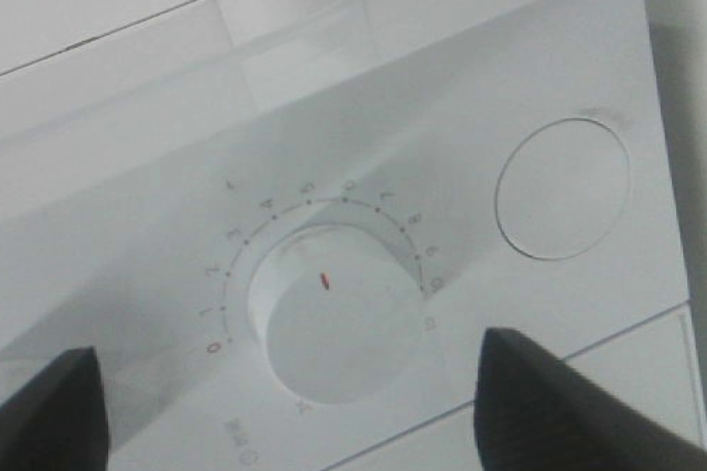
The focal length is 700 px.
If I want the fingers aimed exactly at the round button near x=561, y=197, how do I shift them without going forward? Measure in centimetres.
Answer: 7.1 centimeters right; 1.4 centimeters up
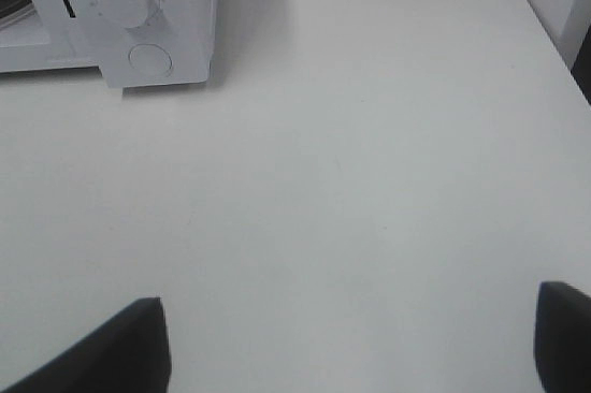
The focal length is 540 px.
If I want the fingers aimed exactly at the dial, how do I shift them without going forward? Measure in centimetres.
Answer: 16.0 centimeters left; 5.6 centimeters up
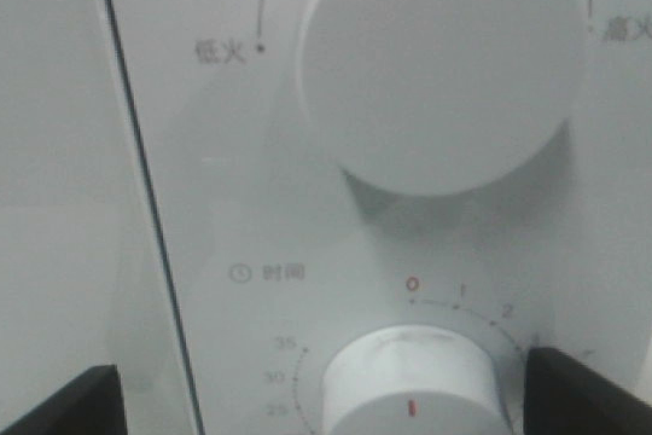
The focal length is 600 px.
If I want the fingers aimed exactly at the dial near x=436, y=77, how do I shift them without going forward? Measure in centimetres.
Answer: 1.4 centimeters right; 6.4 centimeters up
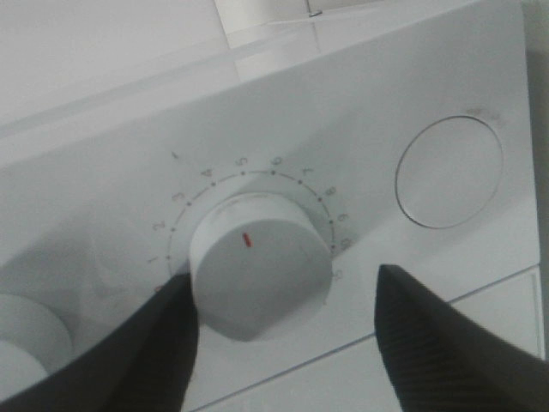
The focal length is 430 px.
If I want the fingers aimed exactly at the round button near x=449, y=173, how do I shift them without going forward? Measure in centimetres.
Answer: 5.3 centimeters right; 3.0 centimeters up
